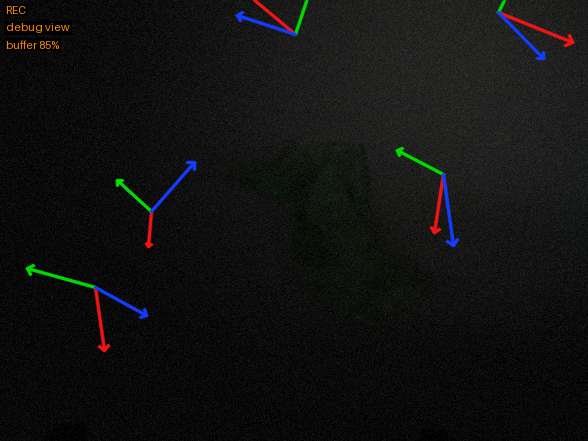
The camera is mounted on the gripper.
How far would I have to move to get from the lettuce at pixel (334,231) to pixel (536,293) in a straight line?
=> Just about 13.3 cm.
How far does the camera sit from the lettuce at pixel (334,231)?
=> Looks like 34.1 cm.
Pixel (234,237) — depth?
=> Around 36.4 cm.
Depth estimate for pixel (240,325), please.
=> Maybe 36.7 cm.
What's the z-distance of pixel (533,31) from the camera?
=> Depth: 34.1 cm.
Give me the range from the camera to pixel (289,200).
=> Estimated at 35.2 cm.
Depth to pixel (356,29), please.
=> It's 34.9 cm away.
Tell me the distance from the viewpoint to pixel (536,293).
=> Depth: 35.0 cm.
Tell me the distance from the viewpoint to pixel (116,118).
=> Roughly 36.5 cm from the viewpoint.
